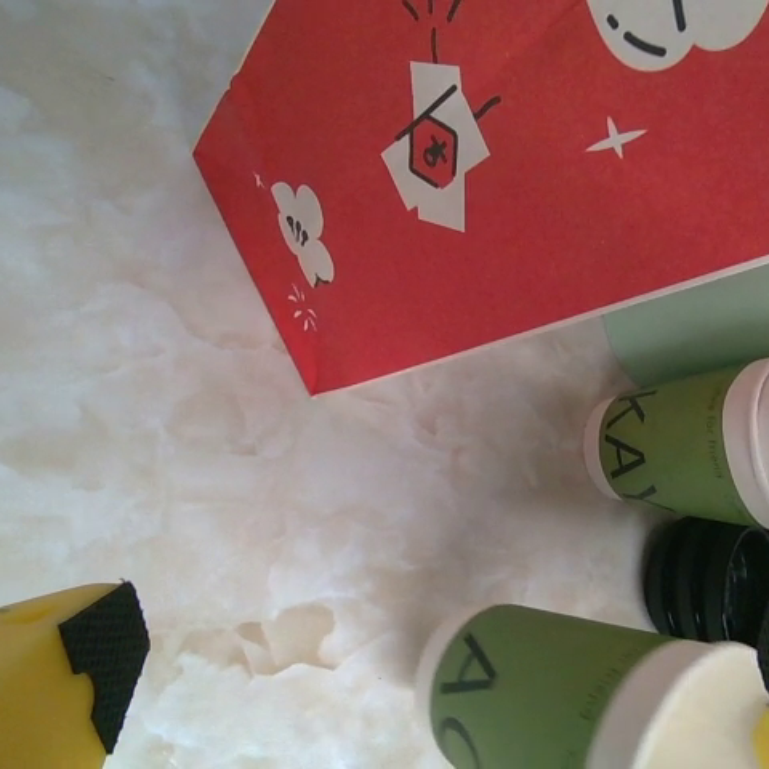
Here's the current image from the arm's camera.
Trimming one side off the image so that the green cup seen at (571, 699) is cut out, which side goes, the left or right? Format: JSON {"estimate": "right"}
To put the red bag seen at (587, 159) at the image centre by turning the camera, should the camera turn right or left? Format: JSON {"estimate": "right"}
